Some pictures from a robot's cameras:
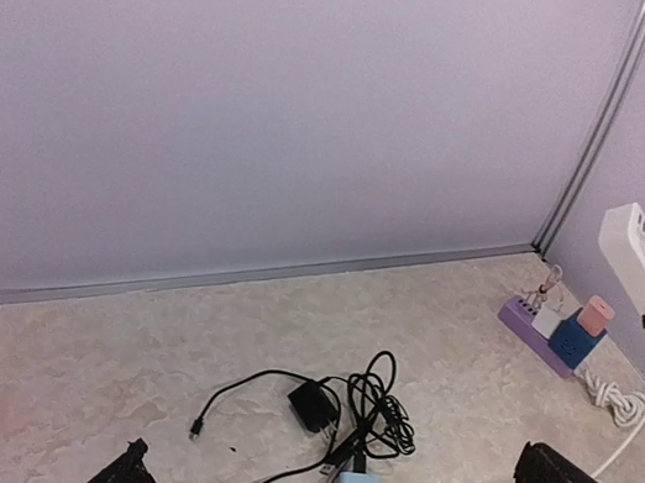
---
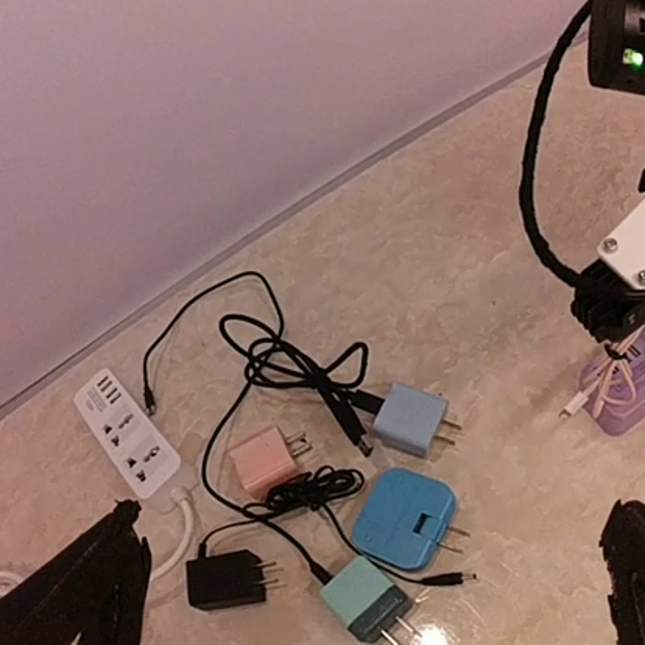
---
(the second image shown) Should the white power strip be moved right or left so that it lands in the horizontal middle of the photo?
right
